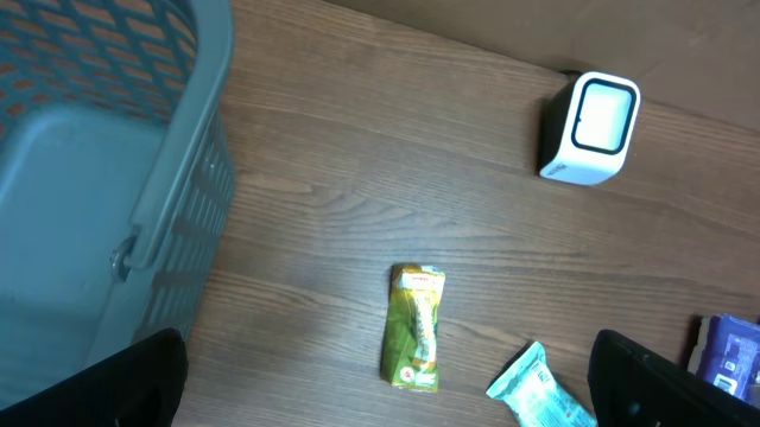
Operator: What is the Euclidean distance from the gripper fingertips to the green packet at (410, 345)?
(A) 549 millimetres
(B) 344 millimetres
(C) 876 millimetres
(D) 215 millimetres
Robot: B
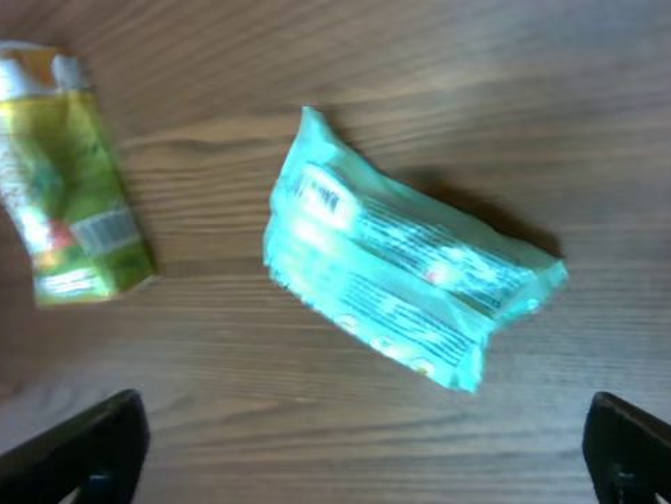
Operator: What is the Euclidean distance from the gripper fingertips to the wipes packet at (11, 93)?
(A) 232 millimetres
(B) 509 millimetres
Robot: A
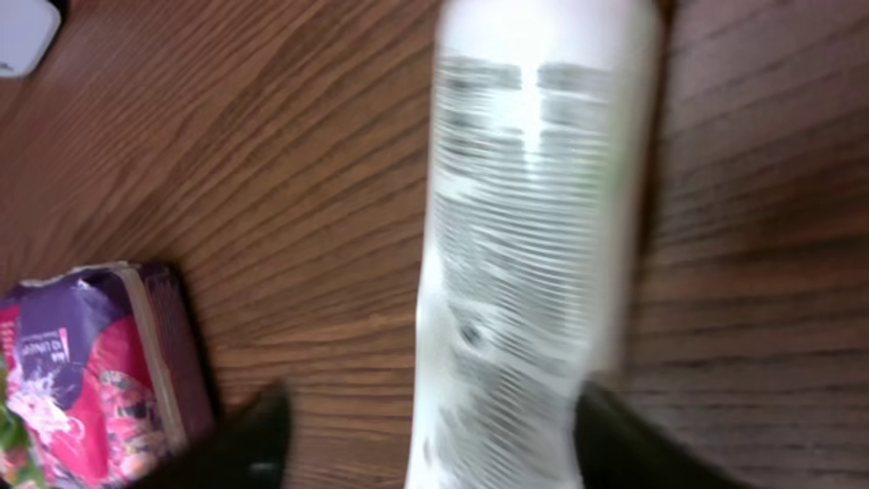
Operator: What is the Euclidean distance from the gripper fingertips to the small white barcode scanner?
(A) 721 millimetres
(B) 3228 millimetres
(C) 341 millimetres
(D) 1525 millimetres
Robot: C
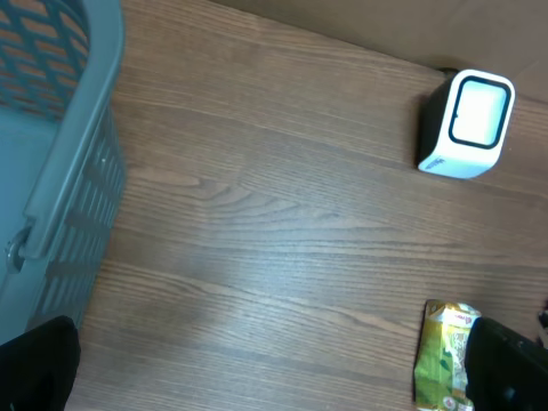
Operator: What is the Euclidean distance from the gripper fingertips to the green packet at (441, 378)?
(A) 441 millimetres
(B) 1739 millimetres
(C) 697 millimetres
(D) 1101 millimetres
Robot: A
